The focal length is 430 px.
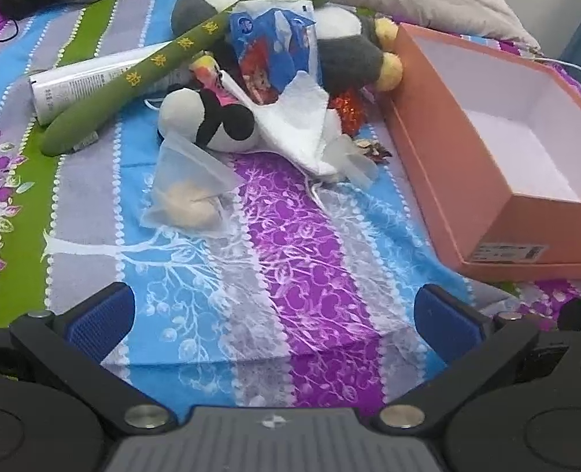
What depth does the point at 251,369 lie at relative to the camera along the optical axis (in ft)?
1.027

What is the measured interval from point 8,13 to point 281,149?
1.740 ft

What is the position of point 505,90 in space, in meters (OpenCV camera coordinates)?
(0.357, -0.229, 0.620)

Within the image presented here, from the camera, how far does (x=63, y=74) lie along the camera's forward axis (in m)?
0.401

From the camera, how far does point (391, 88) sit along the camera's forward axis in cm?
52.0

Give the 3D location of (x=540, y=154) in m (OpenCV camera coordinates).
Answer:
(0.412, -0.122, 0.617)

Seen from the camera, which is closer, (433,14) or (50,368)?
(50,368)

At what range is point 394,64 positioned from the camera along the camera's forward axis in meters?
0.505

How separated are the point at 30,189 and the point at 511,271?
0.475 m

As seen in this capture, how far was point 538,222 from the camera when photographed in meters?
0.348

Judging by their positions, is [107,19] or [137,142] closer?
[137,142]

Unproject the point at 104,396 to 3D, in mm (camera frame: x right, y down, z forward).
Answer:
(-31, 28, 66)

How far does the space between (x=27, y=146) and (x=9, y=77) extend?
13.2 cm

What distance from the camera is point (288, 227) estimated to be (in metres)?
0.399

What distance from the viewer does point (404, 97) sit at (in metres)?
0.515

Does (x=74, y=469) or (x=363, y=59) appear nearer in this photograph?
(x=74, y=469)

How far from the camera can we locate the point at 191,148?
37.6 cm

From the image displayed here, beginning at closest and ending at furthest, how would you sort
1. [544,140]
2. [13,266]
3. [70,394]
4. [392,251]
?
[70,394] → [13,266] → [392,251] → [544,140]

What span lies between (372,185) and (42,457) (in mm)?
446

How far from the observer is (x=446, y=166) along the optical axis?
418 mm

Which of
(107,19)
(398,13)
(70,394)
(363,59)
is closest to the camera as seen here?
(70,394)

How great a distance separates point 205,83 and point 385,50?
27.2 centimetres

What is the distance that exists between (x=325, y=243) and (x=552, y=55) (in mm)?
2556
